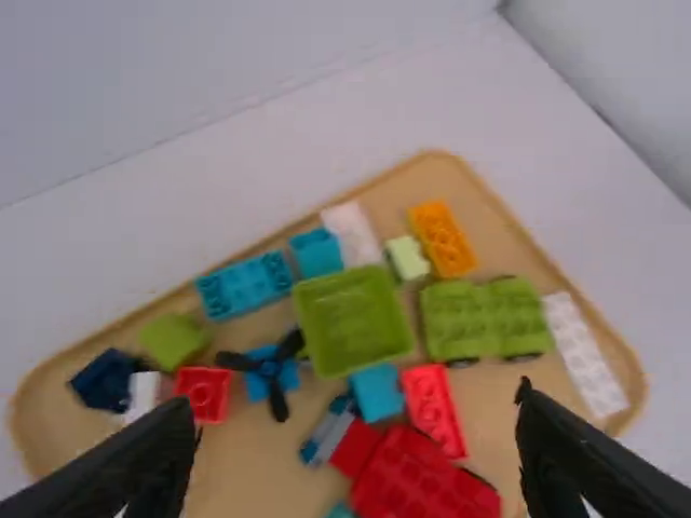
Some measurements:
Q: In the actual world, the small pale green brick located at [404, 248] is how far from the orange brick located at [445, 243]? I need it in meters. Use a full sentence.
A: The distance separating the small pale green brick located at [404, 248] and the orange brick located at [445, 243] is roughly 0.041 meters.
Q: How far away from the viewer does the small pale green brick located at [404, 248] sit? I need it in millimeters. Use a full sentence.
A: Seen from the camera, the small pale green brick located at [404, 248] lies at a depth of 312 millimeters.
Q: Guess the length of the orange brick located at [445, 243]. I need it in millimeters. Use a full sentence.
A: Based on the photo, the length of the orange brick located at [445, 243] is estimated at 65 millimeters.
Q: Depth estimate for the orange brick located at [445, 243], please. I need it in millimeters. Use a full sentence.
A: The orange brick located at [445, 243] is at a depth of 332 millimeters.
